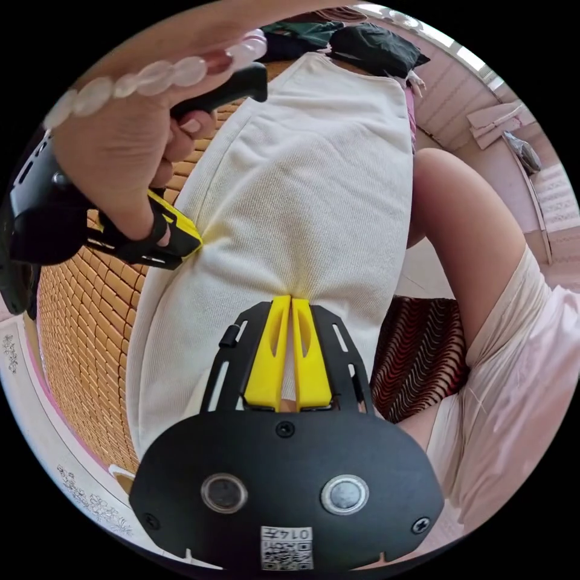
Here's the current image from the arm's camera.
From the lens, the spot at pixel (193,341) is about 0.165m away.
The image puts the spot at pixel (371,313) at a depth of 0.186m.
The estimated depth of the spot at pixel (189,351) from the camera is 0.164m.
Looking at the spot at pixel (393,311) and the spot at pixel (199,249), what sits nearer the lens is the spot at pixel (199,249).
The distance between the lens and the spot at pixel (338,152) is 0.168m.
